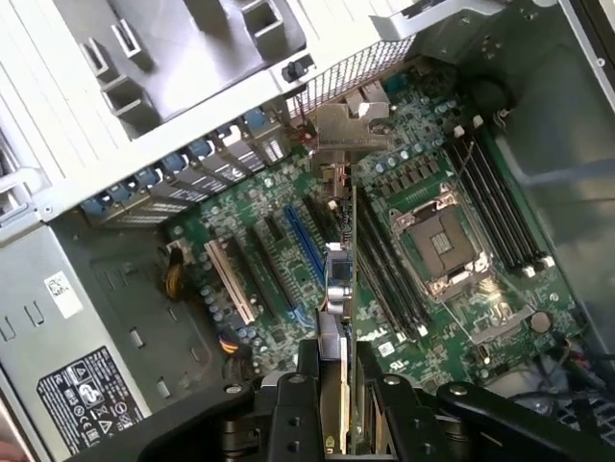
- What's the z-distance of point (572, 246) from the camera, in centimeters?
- It's roughly 33.0 cm from the lens.
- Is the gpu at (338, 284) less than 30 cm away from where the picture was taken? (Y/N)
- Y
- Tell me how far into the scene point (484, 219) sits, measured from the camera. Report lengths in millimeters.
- It's about 359 mm away.
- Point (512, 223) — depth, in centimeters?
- Point (512, 223) sits about 36.1 cm away.
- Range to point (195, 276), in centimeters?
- Somewhere near 37.0 cm.
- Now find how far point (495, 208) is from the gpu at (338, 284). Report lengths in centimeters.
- My estimate is 27.7 cm.
